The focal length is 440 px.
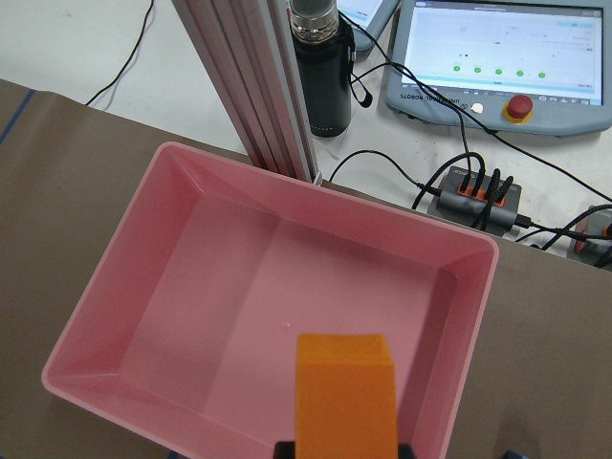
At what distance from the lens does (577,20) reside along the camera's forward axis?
625mm

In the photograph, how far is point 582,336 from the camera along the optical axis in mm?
422

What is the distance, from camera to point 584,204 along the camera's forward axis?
569 millimetres

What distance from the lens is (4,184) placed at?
0.56 meters

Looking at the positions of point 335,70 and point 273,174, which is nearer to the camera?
point 273,174

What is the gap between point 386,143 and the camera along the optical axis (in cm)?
63.2

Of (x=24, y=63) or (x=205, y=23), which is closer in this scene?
(x=205, y=23)

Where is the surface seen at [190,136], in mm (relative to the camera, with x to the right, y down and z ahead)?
(-178, -141, 678)

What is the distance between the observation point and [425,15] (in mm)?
659

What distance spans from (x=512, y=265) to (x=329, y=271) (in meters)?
0.19

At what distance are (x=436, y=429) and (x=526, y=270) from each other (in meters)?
0.20

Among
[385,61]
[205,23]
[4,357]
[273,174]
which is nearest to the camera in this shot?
[205,23]

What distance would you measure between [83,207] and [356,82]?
421 mm

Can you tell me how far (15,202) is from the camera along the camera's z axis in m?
0.55

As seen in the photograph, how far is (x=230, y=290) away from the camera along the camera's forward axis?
1.563 ft

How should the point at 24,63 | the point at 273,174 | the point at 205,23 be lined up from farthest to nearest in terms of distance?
the point at 24,63, the point at 273,174, the point at 205,23

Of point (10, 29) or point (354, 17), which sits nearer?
point (354, 17)

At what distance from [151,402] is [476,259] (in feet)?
1.10

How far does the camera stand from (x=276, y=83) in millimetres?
306

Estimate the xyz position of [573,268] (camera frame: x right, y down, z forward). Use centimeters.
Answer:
(26.7, 4.0, 44.3)

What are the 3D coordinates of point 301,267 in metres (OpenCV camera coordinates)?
(-0.006, 0.042, 0.475)

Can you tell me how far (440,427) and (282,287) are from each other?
20.6 centimetres

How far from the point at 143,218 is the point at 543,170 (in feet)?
1.66
